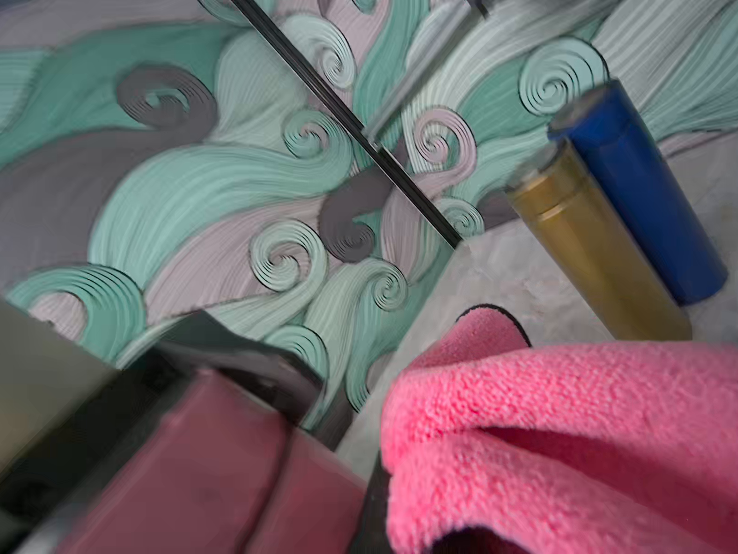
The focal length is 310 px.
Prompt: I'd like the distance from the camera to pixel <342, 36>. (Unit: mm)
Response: 705 mm

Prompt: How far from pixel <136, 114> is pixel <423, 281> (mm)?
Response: 731 mm

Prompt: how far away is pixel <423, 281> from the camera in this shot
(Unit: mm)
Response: 910 mm

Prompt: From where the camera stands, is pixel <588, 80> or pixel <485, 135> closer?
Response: Pixel <588, 80>

